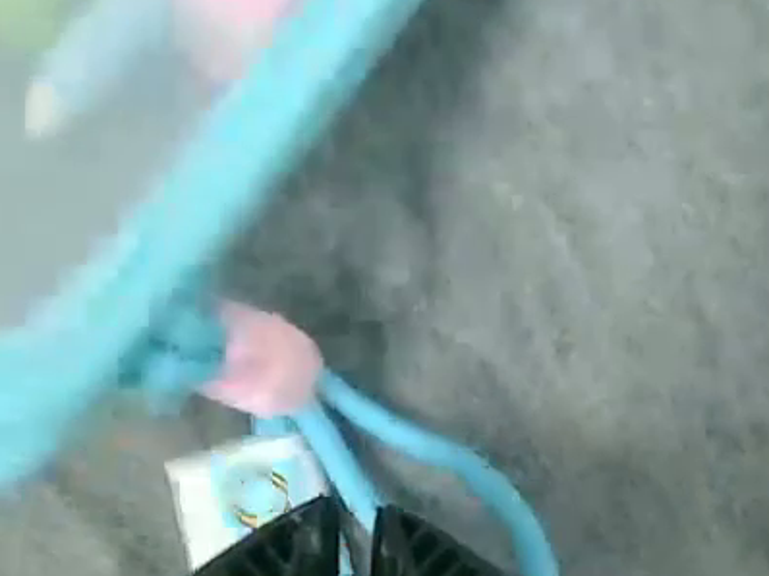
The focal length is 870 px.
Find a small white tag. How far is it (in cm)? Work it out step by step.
Position in the image: (234, 486)
Endpoints: (178, 519), (303, 443)
Span in pixels = √((303 − 178)² + (519 − 443)²) = 146 px
True span ≈ 2.9 cm
Depth = focal length × true span ÷ span in pixels = 870 × 2.9 ÷ 146 = 17.3 cm
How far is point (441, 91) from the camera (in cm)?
18.9
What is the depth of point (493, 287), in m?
0.184
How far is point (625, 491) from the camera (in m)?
0.181
